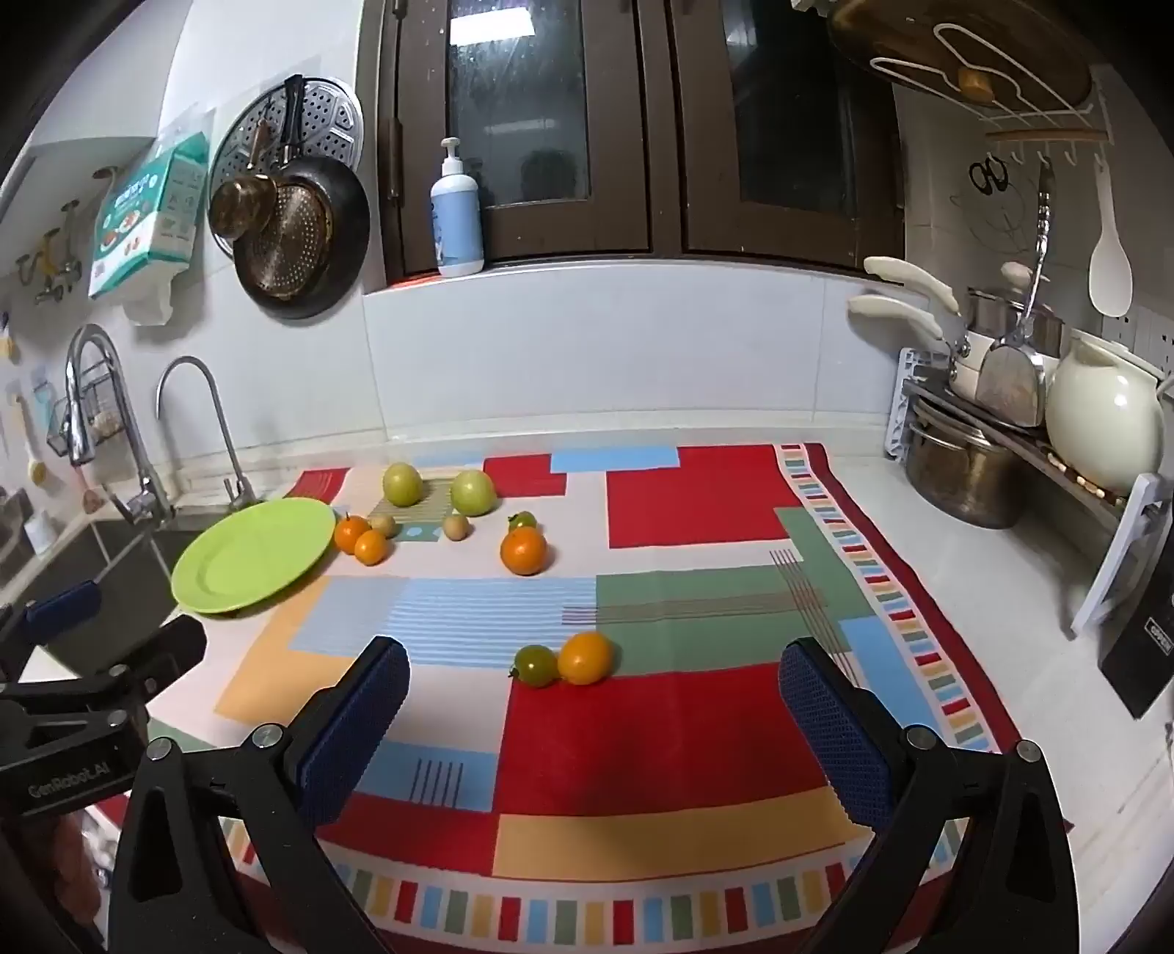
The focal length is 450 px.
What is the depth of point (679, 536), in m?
0.42
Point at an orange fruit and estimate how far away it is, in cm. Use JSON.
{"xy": [523, 548], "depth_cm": 36.8}
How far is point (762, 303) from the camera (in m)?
0.49
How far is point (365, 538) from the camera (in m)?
0.39
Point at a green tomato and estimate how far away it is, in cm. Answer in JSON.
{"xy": [536, 664], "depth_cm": 26.9}
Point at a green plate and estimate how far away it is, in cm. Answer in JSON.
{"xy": [246, 558], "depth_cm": 39.8}
